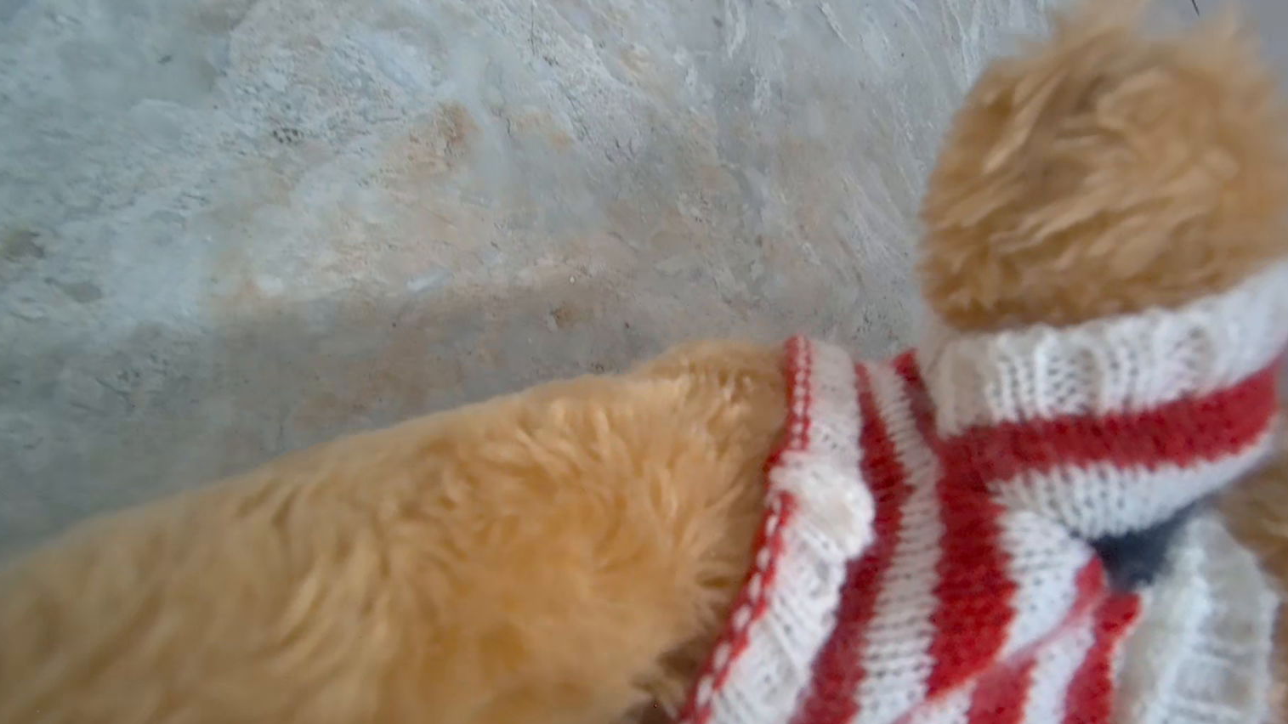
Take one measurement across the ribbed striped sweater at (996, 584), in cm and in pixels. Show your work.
Real size ≈ 6.7 cm
Opposite edges: (753, 564), (1274, 607)
Apparent size = √((1274 - 753)² + (607 - 564)²) = 523 px
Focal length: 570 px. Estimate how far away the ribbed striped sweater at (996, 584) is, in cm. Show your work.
Depth = focal length × real size / apparent size = 570 × 6.7 / 523 = 7.3 cm
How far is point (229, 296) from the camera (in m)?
0.14
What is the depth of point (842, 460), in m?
0.07
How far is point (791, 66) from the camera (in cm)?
26.2
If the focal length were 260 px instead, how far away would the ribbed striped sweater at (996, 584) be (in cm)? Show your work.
Depth = focal length × real size / apparent size = 260 × 6.7 / 523 = 3.3 cm
